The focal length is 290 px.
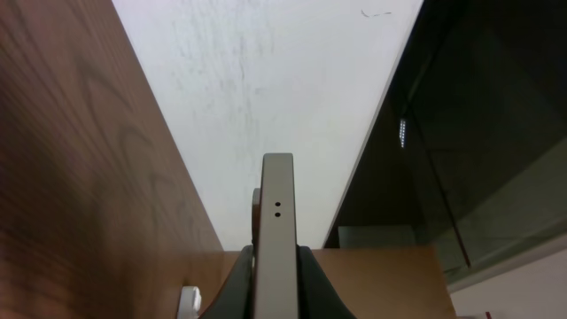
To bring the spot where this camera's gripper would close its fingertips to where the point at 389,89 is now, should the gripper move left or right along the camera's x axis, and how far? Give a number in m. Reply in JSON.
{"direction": "right", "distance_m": 0.162}

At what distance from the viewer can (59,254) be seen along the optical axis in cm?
25.3

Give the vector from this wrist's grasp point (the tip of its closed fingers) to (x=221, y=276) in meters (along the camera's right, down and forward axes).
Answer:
(-0.228, 0.386, 0.942)

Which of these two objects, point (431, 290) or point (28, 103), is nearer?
point (28, 103)

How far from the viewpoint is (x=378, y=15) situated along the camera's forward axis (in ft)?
1.138

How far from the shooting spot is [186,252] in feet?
2.075

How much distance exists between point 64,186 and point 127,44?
20.2 cm

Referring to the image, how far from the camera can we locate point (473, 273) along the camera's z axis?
5.339ft

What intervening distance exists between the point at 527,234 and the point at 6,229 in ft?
5.768

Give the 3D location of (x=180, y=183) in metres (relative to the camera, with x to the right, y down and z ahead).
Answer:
(-0.214, 0.049, 0.586)

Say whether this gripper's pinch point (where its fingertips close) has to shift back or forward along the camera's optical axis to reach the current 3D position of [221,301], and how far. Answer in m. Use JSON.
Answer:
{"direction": "back", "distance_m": 0.034}

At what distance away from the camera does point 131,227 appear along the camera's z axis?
1.263 feet

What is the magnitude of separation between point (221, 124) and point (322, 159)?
0.221m

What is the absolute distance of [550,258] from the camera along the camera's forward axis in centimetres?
121.4

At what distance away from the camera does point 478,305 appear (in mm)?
2157

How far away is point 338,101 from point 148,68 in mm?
290

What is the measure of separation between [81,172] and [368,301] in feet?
3.059

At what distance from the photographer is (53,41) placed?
0.243 meters

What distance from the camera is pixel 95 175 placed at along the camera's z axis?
304 mm

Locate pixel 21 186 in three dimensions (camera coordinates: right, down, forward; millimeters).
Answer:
(-198, 20, 214)

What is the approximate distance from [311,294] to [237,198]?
70.5 cm

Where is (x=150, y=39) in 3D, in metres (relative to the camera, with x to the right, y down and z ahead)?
(-0.173, -0.154, 0.367)

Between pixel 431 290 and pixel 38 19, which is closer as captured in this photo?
pixel 38 19

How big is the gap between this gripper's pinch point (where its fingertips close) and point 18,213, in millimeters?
230

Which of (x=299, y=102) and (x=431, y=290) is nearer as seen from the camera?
(x=299, y=102)

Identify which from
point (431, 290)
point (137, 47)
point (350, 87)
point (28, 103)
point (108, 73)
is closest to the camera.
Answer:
point (28, 103)

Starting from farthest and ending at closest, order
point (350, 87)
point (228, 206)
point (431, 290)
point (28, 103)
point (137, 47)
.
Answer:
1. point (431, 290)
2. point (228, 206)
3. point (350, 87)
4. point (137, 47)
5. point (28, 103)
